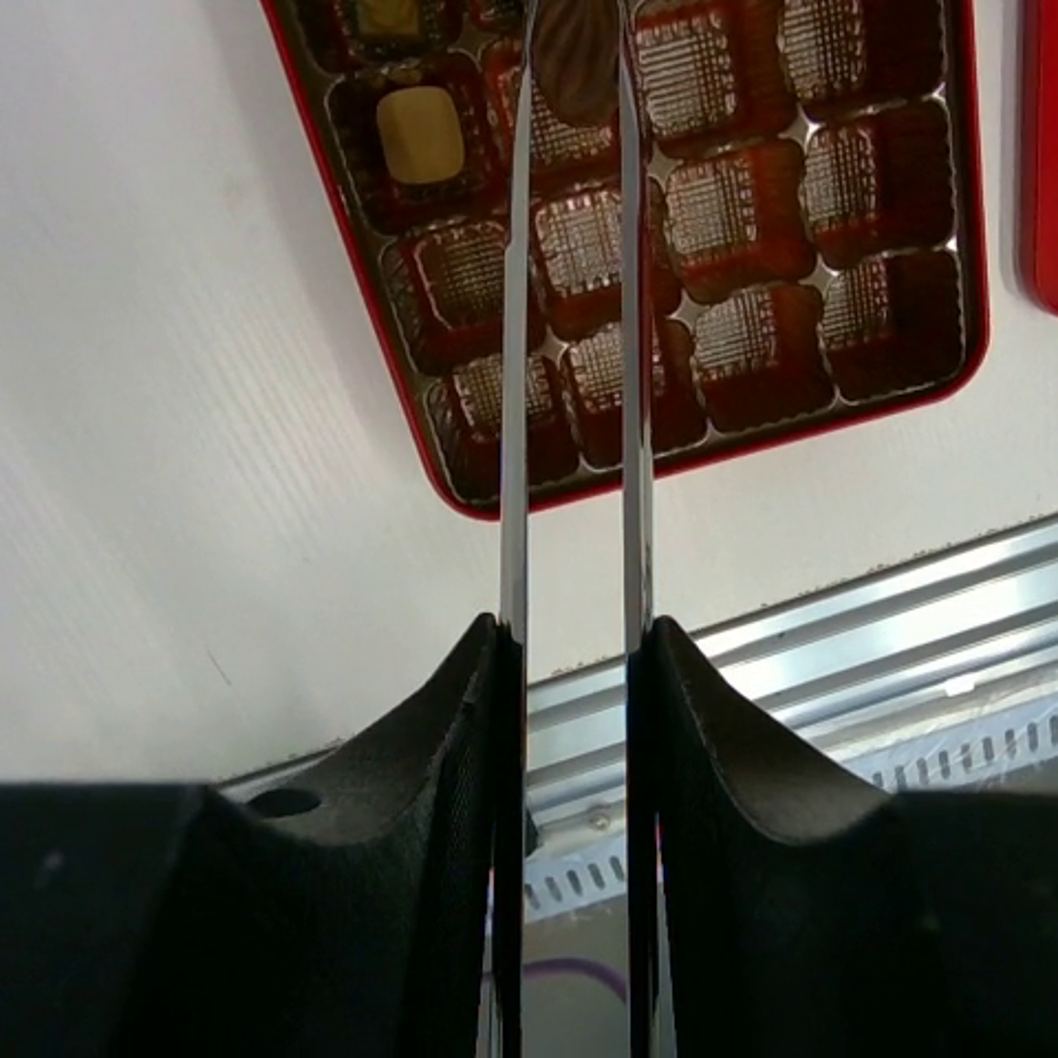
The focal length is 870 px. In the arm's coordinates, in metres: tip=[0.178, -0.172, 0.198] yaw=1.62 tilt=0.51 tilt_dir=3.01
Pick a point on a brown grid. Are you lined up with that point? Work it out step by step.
Brown grid: at (726, 210)
Where the gripper would land: (535, 425)
Gap right in the image ~ 0.066 m
Gap up in the image ~ 0.067 m
Image right, in the arm's axes = (cos(yaw), sin(yaw)) = (cos(1.62), sin(1.62)) = (-0.049, 0.999)
Image up, in the arm's axes = (-sin(yaw), cos(yaw)) = (-0.999, -0.049)
Move = gap right * image right + gap up * image up = 0.066 * (-0.049, 0.999) + 0.067 * (-0.999, -0.049) = (-0.070, 0.063) m
New position = tip + move = (0.178, -0.172) + (-0.070, 0.063) = (0.108, -0.109) m
Distance to move = sqrt((-0.070)**2 + 0.063**2) = 0.094 m
Lined up (within 0.02 m)? 0.094 >= 0.02, so no
